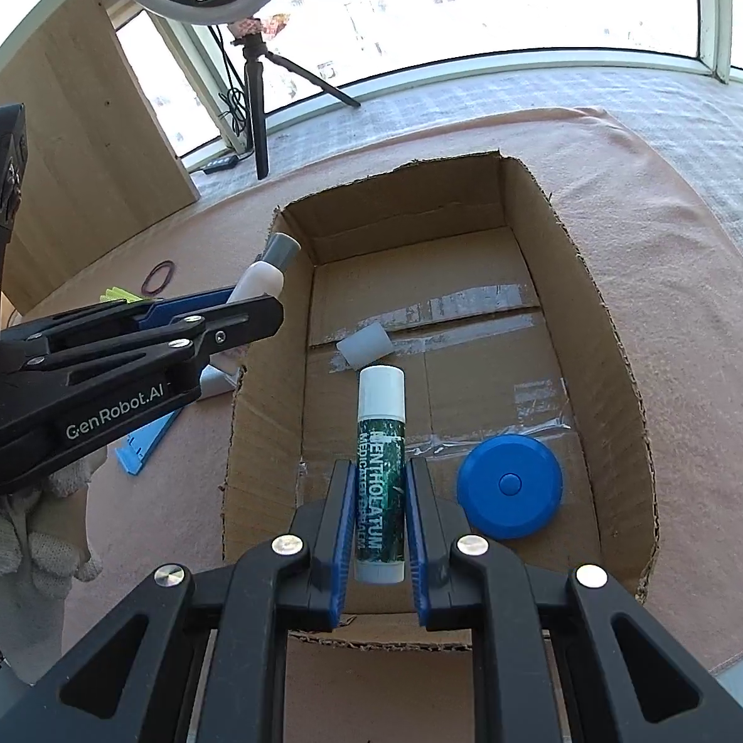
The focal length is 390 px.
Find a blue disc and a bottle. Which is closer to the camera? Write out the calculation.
Blue disc: at (511, 477), depth ≈ 16.5 cm
Bottle: at (382, 384), depth ≈ 12.7 cm
Comparison: 12.7 < 16.5
Closer to the camera: bottle
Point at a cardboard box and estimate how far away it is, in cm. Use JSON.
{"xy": [459, 253], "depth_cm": 26.2}
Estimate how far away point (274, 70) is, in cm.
44.8
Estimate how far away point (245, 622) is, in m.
0.06
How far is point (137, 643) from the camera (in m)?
0.05
